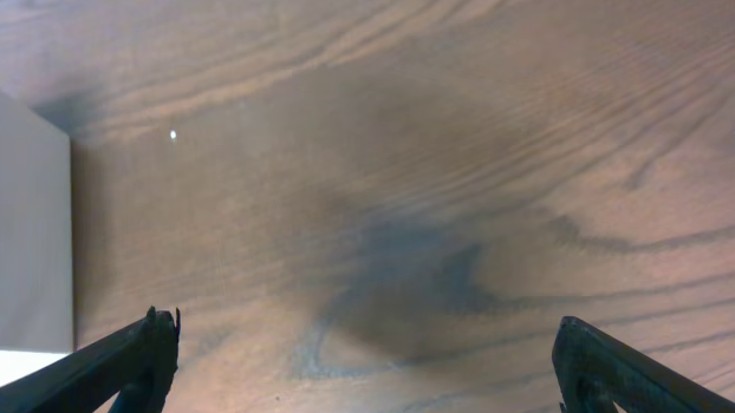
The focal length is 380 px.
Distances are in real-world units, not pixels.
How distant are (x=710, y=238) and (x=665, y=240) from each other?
0.023m

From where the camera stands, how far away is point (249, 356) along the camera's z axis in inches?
8.89

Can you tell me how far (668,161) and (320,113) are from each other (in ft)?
0.763

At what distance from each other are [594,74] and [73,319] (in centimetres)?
39.6

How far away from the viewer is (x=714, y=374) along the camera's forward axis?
7.45 inches

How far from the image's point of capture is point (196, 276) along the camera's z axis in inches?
9.93

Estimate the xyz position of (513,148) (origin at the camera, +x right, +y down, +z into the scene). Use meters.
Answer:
(0.097, -0.039, 0.256)

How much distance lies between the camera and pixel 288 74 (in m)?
0.314

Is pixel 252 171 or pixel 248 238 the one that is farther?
pixel 252 171

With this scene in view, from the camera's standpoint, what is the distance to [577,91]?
0.267 meters

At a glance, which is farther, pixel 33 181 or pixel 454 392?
pixel 33 181

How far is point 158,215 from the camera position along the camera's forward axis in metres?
0.276

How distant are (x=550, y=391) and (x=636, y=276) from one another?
0.080m

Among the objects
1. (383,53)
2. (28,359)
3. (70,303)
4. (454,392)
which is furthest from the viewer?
(383,53)

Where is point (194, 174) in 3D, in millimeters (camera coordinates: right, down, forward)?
(-130, -25, 287)

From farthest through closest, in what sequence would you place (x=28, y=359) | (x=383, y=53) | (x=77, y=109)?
(x=77, y=109), (x=383, y=53), (x=28, y=359)

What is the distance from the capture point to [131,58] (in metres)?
0.352

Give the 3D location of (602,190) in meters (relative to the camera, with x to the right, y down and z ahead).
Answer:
(0.144, -0.010, 0.235)

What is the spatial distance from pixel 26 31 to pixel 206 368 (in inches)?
16.50

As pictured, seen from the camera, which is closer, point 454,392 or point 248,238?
point 454,392

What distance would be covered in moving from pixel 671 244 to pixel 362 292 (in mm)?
179

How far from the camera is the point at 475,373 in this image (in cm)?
20.5

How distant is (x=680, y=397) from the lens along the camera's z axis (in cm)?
6.1
